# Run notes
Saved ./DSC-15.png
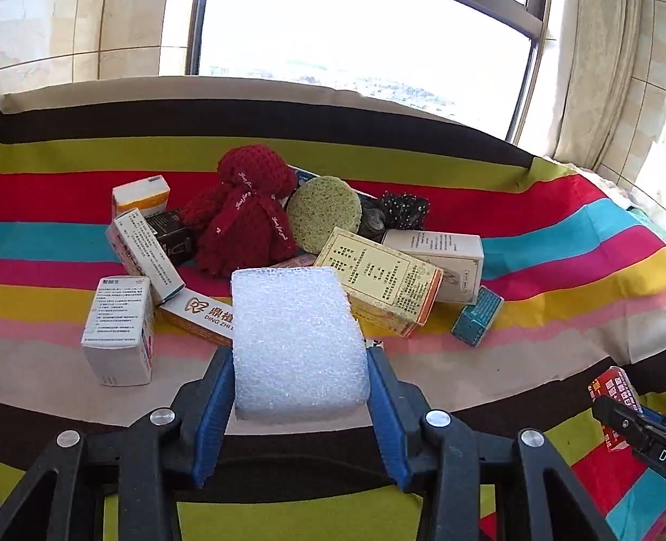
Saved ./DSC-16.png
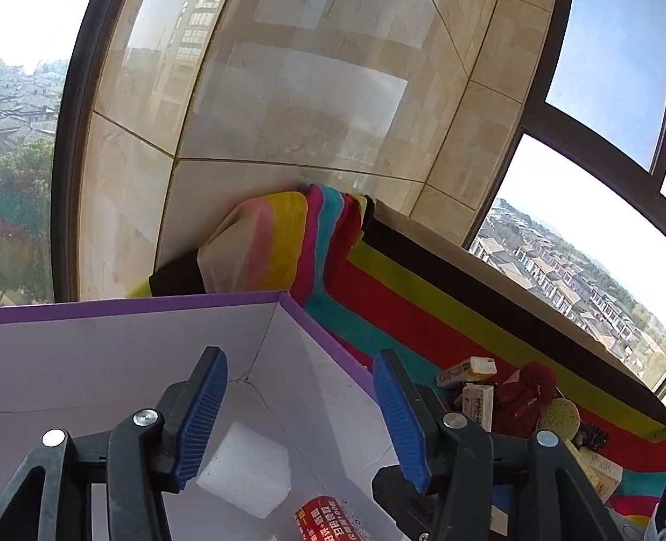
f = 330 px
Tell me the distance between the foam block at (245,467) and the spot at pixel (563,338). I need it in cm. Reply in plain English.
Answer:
Around 48.0 centimeters.
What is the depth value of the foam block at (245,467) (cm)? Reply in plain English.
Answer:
Approximately 21.7 centimeters.
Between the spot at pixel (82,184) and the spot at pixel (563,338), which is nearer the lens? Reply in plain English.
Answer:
Going with the spot at pixel (82,184).
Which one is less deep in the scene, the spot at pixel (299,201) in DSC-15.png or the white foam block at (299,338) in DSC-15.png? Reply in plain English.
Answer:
That's the white foam block at (299,338) in DSC-15.png.
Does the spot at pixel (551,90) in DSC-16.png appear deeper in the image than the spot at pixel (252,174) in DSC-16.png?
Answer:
yes
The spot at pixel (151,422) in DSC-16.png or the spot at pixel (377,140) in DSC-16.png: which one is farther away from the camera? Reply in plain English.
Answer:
The spot at pixel (377,140) in DSC-16.png sits farther back.
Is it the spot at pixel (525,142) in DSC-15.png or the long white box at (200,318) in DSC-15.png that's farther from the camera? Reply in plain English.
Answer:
The spot at pixel (525,142) in DSC-15.png sits farther back.
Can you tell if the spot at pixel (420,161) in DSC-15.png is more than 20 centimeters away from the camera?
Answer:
yes
